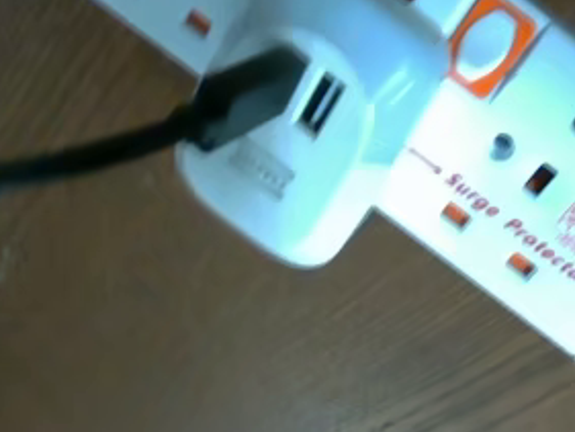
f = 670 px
the depth at the point at [283, 183]? (in centimetres)
Answer: approx. 15.6cm
For this image, is the point at [179, 306] less than 20cm away from the camera?
Answer: no
How far back from the lens is the point at [291, 146]? (in centimetres)
Answer: approx. 15.1cm
Tell me the distance from the camera to the point at [559, 56]. (in centimetres)
Answer: approx. 15.3cm
What is the true 3D distance from the point at [179, 306] to the point at [283, 183]? (in centimetres)
Answer: approx. 12.9cm
What's the distance between the point at [559, 56] and the point at [52, 117]? (in centimetres)
Answer: approx. 18.3cm
Can you tell how far the point at [52, 117] is from the camera? (in centimetres)
Answer: approx. 26.0cm
